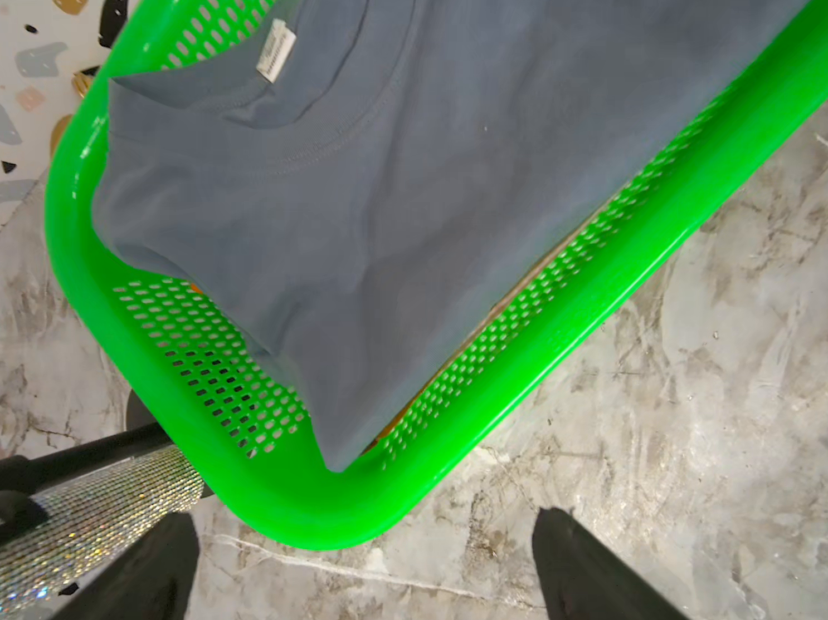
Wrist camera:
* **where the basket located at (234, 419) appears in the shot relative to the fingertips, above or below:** Above
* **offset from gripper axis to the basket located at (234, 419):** Left: 76mm / down: 59mm
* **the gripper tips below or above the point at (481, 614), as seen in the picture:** Above
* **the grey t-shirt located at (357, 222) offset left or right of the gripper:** Left: 6mm
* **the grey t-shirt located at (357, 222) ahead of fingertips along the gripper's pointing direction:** 143mm
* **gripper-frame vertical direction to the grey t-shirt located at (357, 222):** Up
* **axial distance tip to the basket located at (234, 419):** 103mm
